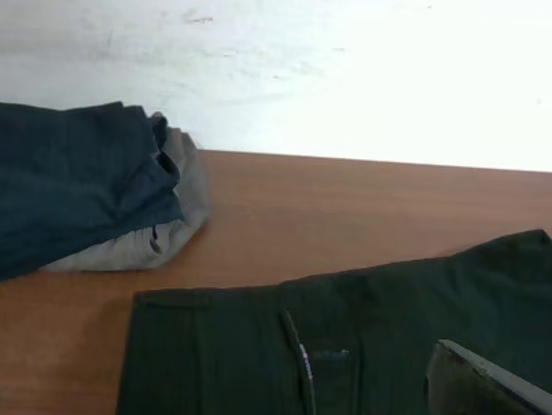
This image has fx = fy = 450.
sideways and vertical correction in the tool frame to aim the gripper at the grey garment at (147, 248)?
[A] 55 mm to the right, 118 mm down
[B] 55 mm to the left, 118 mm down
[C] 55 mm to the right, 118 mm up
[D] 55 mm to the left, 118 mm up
B

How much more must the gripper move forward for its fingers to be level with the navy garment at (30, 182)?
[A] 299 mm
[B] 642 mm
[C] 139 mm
A

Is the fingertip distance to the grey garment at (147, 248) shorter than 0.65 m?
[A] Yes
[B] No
A

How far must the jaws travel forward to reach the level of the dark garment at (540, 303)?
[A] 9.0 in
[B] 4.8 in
A

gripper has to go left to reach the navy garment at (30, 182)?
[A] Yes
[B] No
A

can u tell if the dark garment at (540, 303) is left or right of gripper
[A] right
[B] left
A

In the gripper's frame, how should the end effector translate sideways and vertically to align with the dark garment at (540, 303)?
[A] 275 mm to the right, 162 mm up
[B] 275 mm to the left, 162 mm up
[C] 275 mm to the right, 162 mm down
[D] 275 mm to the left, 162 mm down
C

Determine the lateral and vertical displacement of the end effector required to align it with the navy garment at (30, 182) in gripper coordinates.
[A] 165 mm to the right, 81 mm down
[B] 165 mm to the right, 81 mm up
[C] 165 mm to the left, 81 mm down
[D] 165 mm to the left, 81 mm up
C

